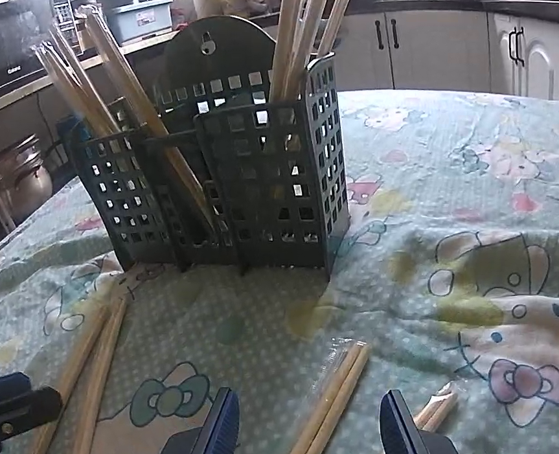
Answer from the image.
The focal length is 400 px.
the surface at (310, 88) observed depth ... 19 cm.
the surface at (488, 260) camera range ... 21 cm.
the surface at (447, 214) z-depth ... 27 cm.
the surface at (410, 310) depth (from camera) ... 19 cm.
